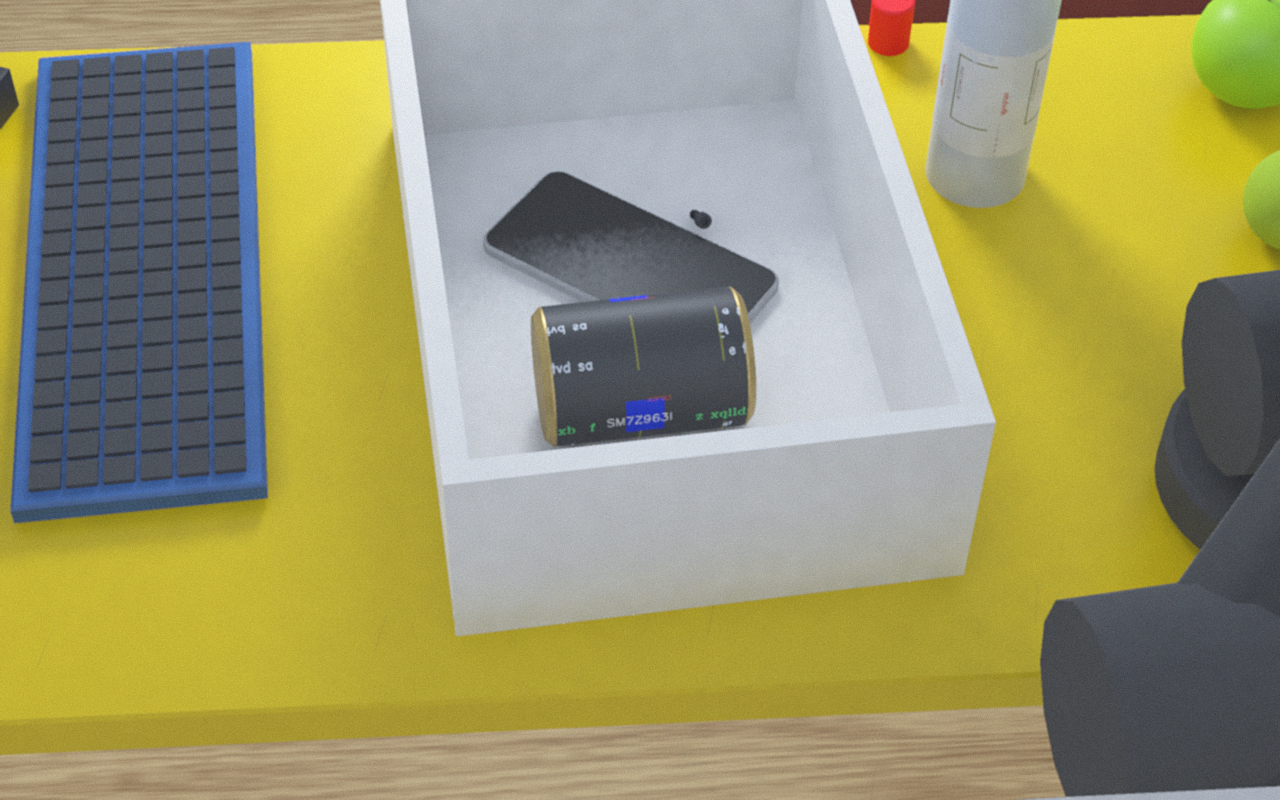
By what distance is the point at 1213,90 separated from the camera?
1342 millimetres

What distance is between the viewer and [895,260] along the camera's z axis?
1138 mm

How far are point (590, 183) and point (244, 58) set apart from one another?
236 mm

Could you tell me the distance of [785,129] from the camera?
1337 mm

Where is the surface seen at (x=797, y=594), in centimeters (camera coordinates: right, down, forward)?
(8.0, 9.8, 111.2)

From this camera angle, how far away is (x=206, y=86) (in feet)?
4.394

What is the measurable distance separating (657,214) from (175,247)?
0.911 ft

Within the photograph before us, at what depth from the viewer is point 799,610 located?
1106 mm

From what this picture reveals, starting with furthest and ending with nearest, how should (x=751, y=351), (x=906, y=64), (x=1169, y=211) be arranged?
(x=906, y=64), (x=1169, y=211), (x=751, y=351)

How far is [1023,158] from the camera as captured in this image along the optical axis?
1283 millimetres

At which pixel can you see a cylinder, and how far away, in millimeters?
(890, 26), 1368 millimeters

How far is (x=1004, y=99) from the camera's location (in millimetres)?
1235

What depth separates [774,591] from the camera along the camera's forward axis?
1.107 metres

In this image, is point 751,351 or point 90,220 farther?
point 90,220

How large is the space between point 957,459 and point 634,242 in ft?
0.944

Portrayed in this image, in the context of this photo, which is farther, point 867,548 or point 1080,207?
point 1080,207

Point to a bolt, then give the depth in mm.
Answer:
(700, 219), 1262 mm

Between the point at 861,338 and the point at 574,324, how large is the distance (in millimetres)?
185

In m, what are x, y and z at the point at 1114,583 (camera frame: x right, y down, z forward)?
(0.242, 0.094, 1.119)
